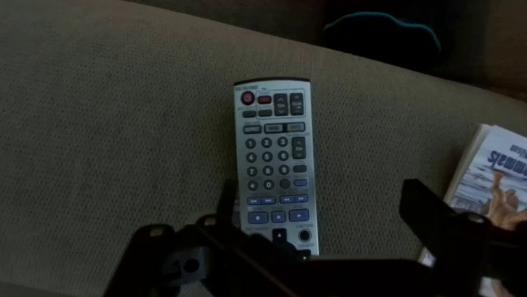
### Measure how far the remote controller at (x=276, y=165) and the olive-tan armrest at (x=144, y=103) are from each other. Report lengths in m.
Around 0.108 metres

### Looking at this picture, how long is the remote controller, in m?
Around 0.108 metres

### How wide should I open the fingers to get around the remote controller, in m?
Around 0.053 metres

